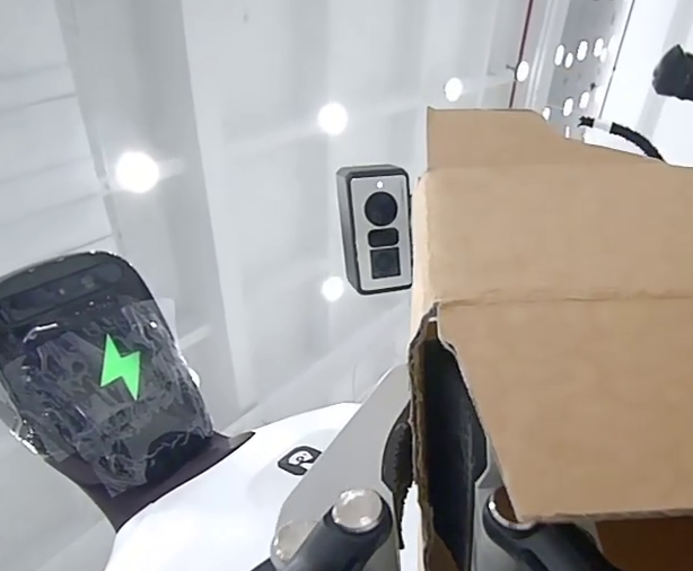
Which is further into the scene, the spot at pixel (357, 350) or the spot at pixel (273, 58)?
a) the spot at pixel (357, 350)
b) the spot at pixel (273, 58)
a
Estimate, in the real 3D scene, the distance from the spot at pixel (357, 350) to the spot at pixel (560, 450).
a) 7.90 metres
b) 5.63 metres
b
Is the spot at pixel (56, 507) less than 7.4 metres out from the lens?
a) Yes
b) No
a
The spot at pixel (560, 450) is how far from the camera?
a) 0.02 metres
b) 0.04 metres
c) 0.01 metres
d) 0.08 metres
d
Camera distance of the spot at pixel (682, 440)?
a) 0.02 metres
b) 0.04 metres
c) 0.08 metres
c
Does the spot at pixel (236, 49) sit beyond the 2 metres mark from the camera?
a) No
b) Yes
b
